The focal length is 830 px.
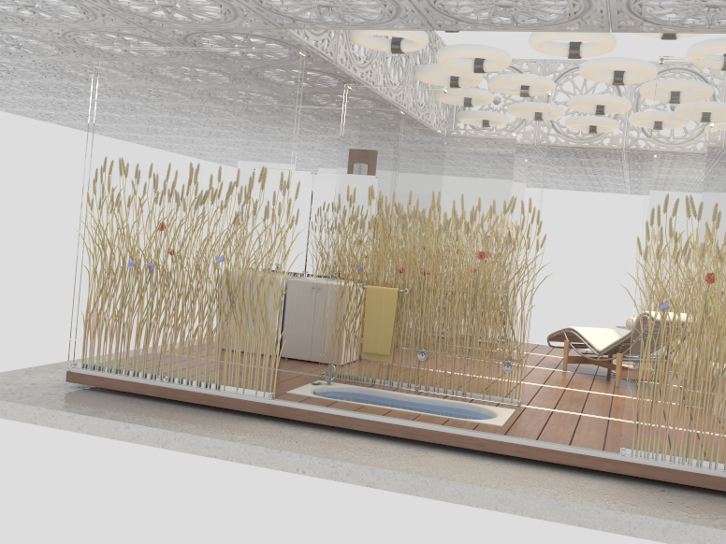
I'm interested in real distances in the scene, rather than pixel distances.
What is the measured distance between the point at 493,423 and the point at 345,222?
2289 millimetres

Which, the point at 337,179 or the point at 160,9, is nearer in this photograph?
the point at 160,9

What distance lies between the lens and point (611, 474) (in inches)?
220

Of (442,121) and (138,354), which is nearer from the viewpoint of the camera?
(138,354)

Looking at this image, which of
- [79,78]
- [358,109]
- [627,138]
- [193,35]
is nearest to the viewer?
[193,35]

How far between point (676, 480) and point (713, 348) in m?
0.89

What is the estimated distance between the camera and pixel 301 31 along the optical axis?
6.70 m

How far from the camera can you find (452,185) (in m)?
7.02

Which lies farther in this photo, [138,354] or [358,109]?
[358,109]

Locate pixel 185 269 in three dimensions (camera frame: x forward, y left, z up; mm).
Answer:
(6407, 1366, 19)

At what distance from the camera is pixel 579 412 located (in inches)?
268

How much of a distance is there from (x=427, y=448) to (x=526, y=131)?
274 centimetres

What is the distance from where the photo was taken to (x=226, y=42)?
692 centimetres

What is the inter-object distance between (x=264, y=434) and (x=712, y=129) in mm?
3598

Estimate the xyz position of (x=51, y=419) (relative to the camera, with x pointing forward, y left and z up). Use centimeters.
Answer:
(599, 223, -106)

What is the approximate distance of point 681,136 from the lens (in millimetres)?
5277

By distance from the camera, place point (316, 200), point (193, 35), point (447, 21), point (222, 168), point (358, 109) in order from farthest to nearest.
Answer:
point (316, 200)
point (358, 109)
point (193, 35)
point (222, 168)
point (447, 21)

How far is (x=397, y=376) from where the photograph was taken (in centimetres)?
718

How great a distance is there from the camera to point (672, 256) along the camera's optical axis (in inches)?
209

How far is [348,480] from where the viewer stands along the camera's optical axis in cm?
529

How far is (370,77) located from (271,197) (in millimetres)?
2788

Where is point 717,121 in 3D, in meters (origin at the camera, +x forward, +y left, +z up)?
(5.21, -2.24, 0.95)

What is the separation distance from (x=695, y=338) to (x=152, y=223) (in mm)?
4041
